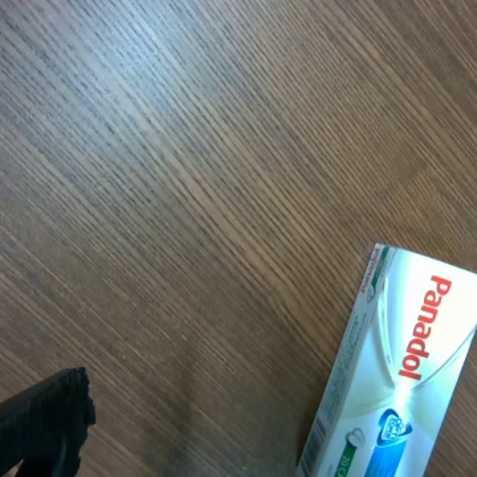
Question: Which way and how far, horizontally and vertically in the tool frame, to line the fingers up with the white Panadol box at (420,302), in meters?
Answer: 0.054m to the right; 0.036m down.

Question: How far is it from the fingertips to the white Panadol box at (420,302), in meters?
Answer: Roughly 0.109m.

